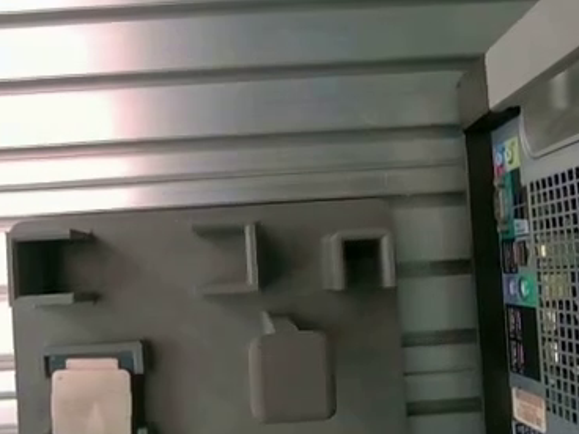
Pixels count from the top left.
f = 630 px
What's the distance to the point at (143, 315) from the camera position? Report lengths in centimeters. Close to 34.6 cm.
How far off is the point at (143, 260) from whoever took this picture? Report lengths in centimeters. Approximately 34.9 cm.
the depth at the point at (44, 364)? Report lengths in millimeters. 328 mm.
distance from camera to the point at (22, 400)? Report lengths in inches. It's 13.3 in away.
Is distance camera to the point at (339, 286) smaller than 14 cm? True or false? false
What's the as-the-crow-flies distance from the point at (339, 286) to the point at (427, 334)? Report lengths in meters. ~0.078 m
